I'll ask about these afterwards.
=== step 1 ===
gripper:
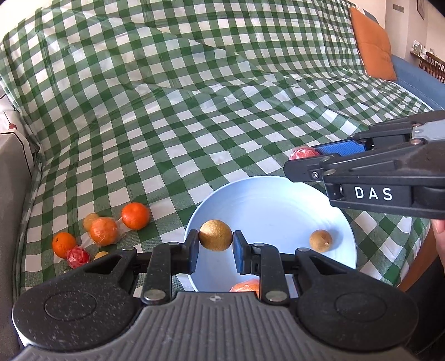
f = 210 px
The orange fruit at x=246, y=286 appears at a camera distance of 17.6 cm.
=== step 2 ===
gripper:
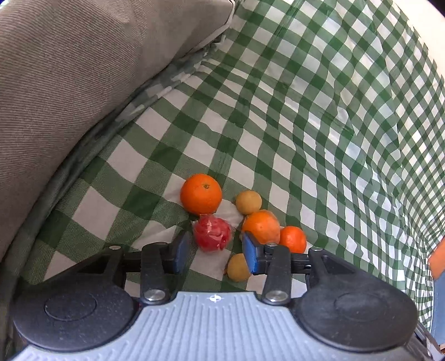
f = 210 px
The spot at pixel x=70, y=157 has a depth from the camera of 13.5 cm.
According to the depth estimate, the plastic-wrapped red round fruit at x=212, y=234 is 16.7 cm from the camera.
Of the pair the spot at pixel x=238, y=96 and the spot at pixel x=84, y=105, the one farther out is the spot at pixel x=238, y=96.
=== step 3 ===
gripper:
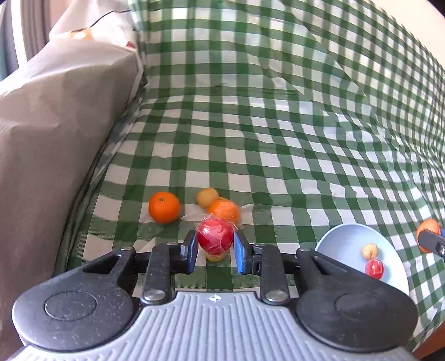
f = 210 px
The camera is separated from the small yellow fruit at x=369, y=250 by 22.5 cm.
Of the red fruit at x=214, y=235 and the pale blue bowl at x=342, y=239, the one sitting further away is the pale blue bowl.
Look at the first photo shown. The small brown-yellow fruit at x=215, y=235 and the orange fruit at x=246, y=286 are 7.2 cm apart.
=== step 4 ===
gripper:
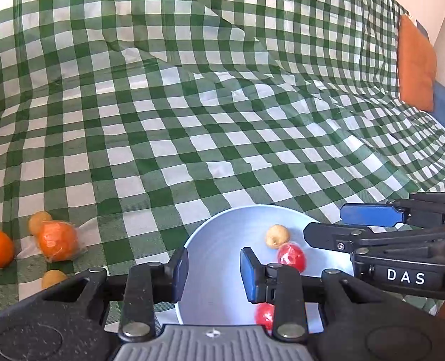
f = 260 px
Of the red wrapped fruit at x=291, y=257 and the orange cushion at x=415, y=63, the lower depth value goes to the red wrapped fruit.
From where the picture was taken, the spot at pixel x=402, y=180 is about 41.2 cm away.
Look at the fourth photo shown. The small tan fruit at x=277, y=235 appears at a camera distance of 26.5 cm.
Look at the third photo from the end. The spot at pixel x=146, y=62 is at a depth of 15.1 cm.
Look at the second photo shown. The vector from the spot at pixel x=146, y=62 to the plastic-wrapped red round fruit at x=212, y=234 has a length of 16.0 cm.
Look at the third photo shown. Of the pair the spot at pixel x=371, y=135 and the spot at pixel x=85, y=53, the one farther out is the spot at pixel x=371, y=135.
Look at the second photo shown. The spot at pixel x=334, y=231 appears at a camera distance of 29.0 cm.
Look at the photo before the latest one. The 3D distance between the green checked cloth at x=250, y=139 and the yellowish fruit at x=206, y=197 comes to 16.7 cm.
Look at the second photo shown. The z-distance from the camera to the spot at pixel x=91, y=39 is 7.9 cm.
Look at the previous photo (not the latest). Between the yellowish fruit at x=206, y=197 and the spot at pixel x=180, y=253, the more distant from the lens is the yellowish fruit at x=206, y=197.
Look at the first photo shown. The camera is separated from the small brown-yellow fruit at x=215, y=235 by 14.4 cm.
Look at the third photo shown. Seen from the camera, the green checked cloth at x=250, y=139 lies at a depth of 36.5 cm.
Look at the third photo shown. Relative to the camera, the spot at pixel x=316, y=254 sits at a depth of 8.6 cm.
